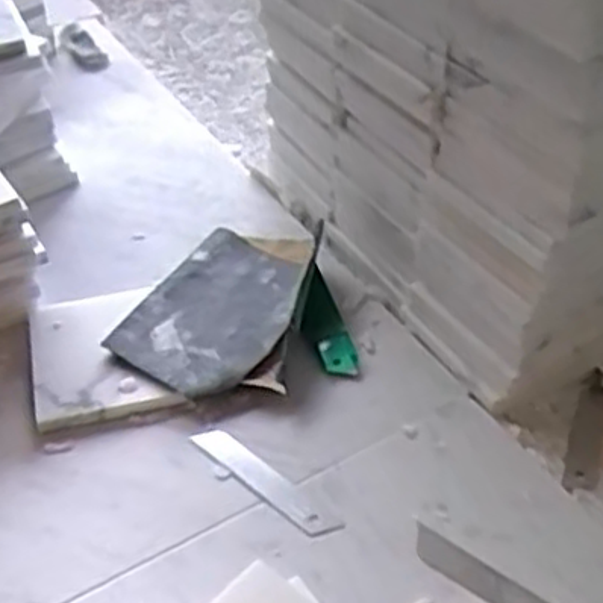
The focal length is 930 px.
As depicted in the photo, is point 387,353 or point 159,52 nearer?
point 387,353

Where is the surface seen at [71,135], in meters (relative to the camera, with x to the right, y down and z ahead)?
(-0.195, -0.141, 0.796)

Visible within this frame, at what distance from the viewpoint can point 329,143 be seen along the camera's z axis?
650mm

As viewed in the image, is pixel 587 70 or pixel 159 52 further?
pixel 159 52

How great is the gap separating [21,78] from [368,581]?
427 millimetres

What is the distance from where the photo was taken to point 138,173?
2.457 ft

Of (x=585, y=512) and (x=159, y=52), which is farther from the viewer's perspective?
(x=159, y=52)

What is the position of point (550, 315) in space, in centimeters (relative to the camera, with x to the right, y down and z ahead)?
(14.3, 0.8, 52.7)

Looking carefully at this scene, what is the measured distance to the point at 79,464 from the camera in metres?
0.54

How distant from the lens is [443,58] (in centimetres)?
50.2

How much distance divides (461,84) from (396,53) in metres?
0.06

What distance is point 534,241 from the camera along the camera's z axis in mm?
489

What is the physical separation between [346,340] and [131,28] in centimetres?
53.2

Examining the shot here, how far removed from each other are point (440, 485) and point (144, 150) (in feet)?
1.30

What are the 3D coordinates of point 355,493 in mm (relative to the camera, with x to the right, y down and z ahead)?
(30, 107, 523)

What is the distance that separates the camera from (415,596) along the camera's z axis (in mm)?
472

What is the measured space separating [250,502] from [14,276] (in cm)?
21.4

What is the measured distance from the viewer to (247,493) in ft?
1.73

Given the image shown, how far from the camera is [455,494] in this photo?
519mm

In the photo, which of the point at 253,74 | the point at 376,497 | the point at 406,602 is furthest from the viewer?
the point at 253,74

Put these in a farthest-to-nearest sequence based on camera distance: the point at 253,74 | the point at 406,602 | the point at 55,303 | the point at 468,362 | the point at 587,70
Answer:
the point at 253,74, the point at 55,303, the point at 468,362, the point at 406,602, the point at 587,70

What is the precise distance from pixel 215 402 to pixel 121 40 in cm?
52.8

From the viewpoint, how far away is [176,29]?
0.96 metres
